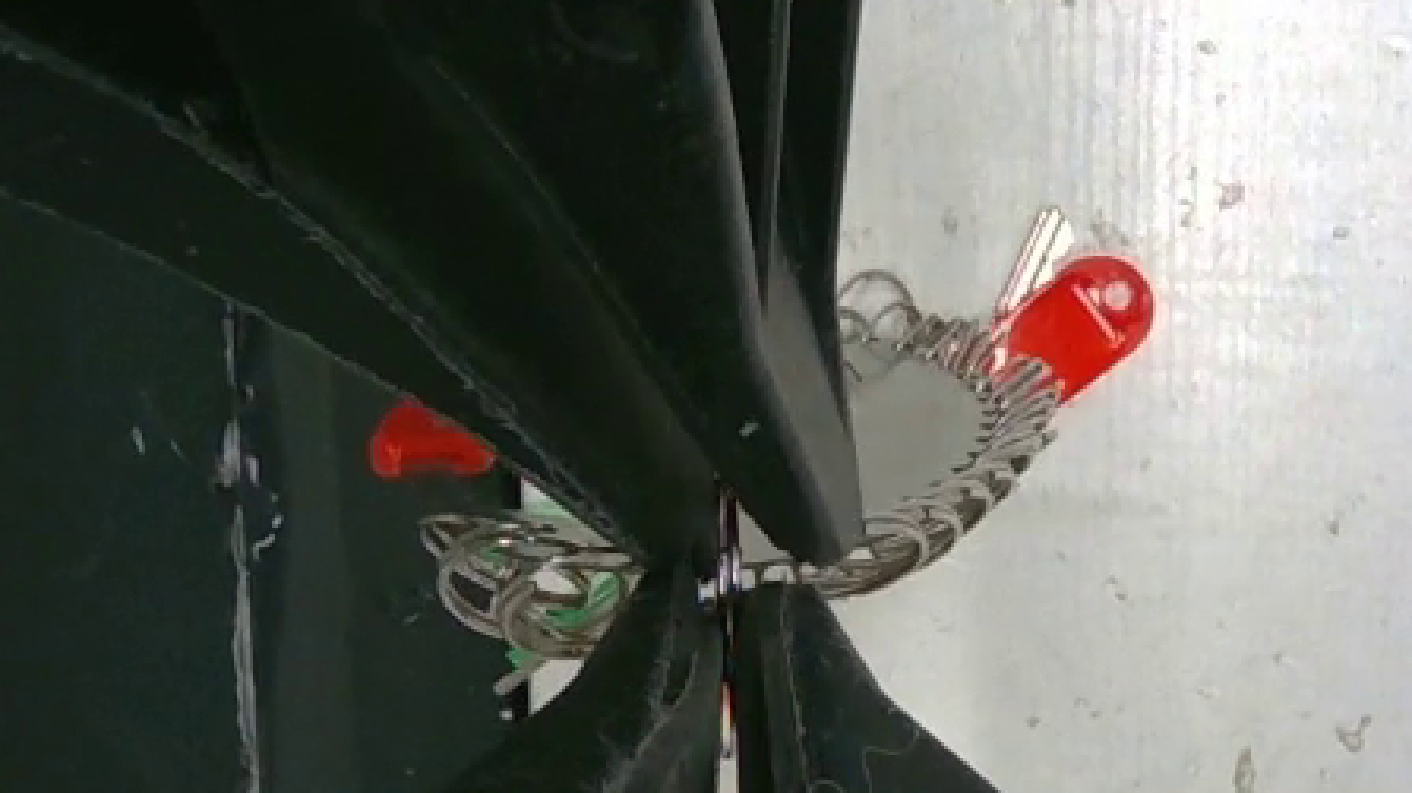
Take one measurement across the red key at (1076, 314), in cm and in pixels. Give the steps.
Actual size ≈ 2.2 cm
Edge pixels: (1046, 281), (1119, 360)
Size in pixels = √((1119 - 1046)² + (360 - 281)²) = 108 px
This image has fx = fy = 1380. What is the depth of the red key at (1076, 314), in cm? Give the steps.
Distance = focal length × actual size / size in pixels = 1380 × 2.2 / 108 = 28.1 cm
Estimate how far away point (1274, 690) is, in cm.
29.0
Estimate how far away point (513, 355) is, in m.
0.12
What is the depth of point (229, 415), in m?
0.31
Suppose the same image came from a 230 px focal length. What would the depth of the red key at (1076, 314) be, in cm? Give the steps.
Distance = focal length × actual size / size in pixels = 230 × 2.2 / 108 = 4.7 cm
